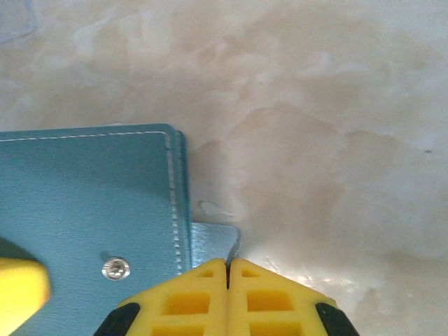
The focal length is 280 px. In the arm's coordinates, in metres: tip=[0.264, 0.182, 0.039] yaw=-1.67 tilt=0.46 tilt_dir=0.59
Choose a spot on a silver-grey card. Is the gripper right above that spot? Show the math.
Silver-grey card: pixel (213, 240)
Where the gripper would land: (246, 242)
Error right in the image ≈ -0.015 m
Error up in the image ≈ 0.001 m
Image right, in the arm's axes = (cos(yaw), sin(yaw)) = (cos(-1.67), sin(-1.67)) = (-0.099, -0.995)
Image up, in the arm's axes = (-sin(yaw), cos(yaw)) = (0.995, -0.099)
Move = error right × image right + error up × image up = -0.015 × (-0.099, -0.995) + 0.001 × (0.995, -0.099) = (0.002, 0.015) m
New position = tip + move = (0.264, 0.182) + (0.002, 0.015) = (0.266, 0.197) m
Length of the move = √(0.002² + 0.015²) = 0.015 m
Lined up (within 0.02 m)? 0.015 < 0.02, so yes
